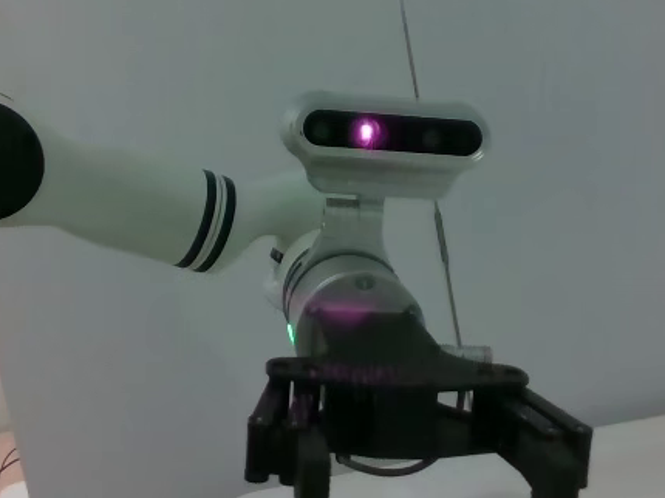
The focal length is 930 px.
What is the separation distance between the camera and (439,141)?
40.5 centimetres

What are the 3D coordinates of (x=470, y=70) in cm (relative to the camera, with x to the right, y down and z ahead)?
(11.2, -14.4, 75.1)

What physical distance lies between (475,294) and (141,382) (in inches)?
11.23

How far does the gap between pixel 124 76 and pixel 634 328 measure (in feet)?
1.526

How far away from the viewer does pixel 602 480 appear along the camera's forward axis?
2.276ft

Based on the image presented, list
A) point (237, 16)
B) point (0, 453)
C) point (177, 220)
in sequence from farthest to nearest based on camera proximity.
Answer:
point (0, 453) → point (237, 16) → point (177, 220)

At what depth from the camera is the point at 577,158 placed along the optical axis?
76.5cm

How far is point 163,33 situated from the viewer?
0.733 metres

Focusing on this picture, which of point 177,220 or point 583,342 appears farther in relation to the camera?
point 583,342

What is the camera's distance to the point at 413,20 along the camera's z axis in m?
0.744

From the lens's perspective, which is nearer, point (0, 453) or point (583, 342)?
point (583, 342)

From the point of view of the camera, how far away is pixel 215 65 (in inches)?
29.12

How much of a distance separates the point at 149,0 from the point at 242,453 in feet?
1.235

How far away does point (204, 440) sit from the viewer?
78.9 centimetres

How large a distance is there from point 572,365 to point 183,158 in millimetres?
365

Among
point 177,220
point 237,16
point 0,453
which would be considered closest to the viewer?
point 177,220

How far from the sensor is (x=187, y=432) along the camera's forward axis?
78.8cm

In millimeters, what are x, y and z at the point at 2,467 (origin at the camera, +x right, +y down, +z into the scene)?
(-814, 539, 2354)

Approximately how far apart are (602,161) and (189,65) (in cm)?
34.3

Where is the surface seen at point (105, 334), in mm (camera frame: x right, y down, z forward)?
(-185, 70, 772)

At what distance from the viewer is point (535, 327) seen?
2.567ft

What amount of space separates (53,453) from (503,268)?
1.327 ft
